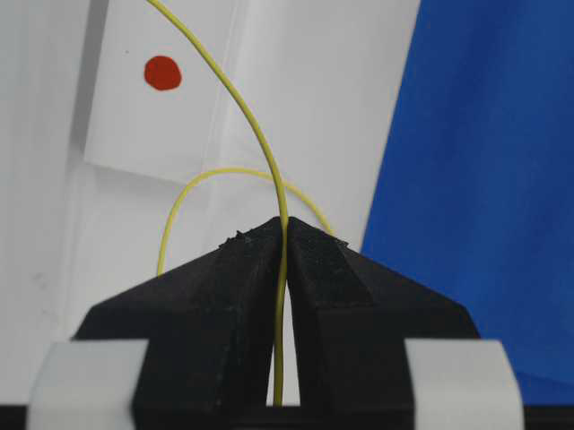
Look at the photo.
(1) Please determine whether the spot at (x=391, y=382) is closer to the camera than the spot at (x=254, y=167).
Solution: yes
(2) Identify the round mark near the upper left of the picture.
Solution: It is a red dot on a white, paper-like square.
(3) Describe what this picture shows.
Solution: A dark gripper with pale pads is closed around a thin yellow cord, above a white surface with a red dot and next to a blue area.
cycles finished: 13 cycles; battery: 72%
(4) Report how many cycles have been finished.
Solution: 13 cycles
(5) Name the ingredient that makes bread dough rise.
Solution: Yeast
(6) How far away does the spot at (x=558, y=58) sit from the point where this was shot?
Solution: 28.9 cm
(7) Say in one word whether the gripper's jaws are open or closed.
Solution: Closed
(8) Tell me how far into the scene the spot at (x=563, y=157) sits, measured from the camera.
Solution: 30.0 cm
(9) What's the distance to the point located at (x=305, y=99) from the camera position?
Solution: 28.6 cm
